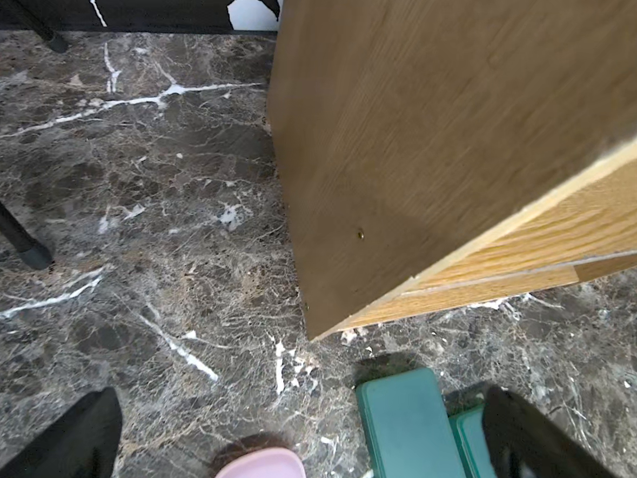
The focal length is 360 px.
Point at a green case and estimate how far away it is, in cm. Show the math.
Position in the image: (416, 462)
Edge pixels: (374, 471), (457, 450)
Span in pixels = √((457 − 374)² + (471 − 450)²) = 86 px
True span ≈ 7.1 cm
Distance from the camera = focal length × true span ÷ span in pixels = 360 × 7.1 ÷ 86 = 29.7 cm
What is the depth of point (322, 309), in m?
0.287
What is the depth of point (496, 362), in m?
0.364
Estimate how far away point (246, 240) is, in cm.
36.6
